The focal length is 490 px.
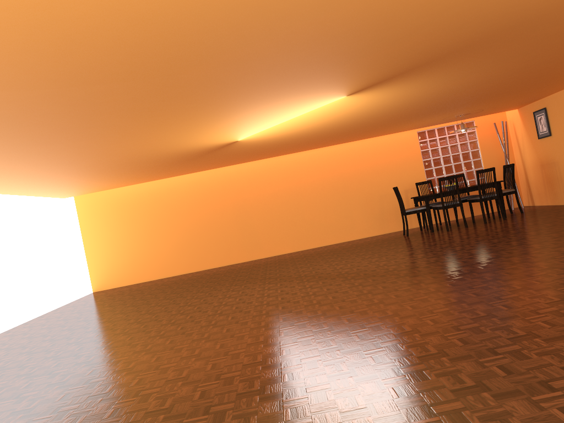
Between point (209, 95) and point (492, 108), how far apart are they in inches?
225

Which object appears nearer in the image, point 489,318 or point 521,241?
point 489,318

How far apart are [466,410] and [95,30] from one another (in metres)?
2.11

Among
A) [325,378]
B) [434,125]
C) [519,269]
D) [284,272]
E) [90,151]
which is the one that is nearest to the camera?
[325,378]

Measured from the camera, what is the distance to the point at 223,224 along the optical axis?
883 cm

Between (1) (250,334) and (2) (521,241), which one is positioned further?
(2) (521,241)

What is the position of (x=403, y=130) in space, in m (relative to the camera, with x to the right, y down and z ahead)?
(2.05, -1.37, 8.26)

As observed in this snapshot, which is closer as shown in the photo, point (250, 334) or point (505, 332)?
point (505, 332)

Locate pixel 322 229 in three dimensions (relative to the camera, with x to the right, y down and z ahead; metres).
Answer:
(0.74, 0.33, 8.87)

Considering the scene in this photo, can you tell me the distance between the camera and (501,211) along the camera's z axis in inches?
287

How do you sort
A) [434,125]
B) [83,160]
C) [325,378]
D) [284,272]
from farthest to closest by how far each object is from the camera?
[434,125] > [284,272] > [83,160] > [325,378]

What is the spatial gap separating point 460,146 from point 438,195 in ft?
6.31

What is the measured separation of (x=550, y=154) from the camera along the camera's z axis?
25.6 feet

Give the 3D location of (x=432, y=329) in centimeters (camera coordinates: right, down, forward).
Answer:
(81, 63, 261)

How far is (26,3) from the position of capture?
1808 mm

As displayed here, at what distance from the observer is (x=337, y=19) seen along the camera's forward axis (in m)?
2.59

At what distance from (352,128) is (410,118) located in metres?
0.89

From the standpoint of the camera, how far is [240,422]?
190 cm

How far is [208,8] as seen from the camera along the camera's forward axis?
2.15m

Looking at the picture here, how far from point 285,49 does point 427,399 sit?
2.06m

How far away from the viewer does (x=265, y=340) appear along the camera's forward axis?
3.08m

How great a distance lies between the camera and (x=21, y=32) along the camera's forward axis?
2.03 m

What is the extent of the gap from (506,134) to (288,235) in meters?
4.28
